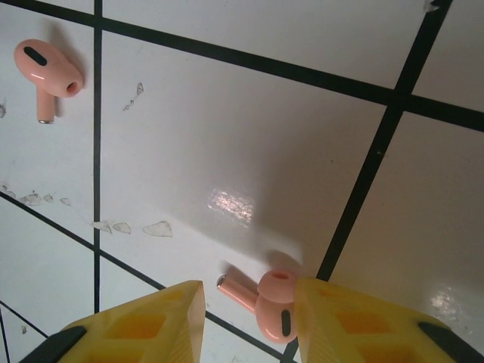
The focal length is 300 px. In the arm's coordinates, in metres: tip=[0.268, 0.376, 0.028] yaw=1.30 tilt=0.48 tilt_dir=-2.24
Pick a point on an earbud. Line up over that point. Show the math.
Earbud: pixel (271, 306)
Where the gripper would land: (260, 278)
Offset right in the picture ~ 0.005 m
Offset up in the picture ~ -0.008 m
Picture right, in the arm's axes = (cos(yaw), sin(yaw)) = (cos(1.30), sin(1.30)) = (0.267, 0.964)
Picture up, in the arm's axes = (-sin(yaw), cos(yaw)) = (-0.964, 0.267)
Move = offset right * picture right + offset up * picture up = 0.005 * (0.267, 0.964) + (-0.008) * (-0.964, 0.267) = (0.009, 0.003) m
New position = tip + move = (0.268, 0.376) + (0.009, 0.003) = (0.277, 0.379) m
Length of the move = sqrt(0.009**2 + 0.003**2) = 0.009 m
Lined up already (within 0.02 m)? 0.009 < 0.02, so yes
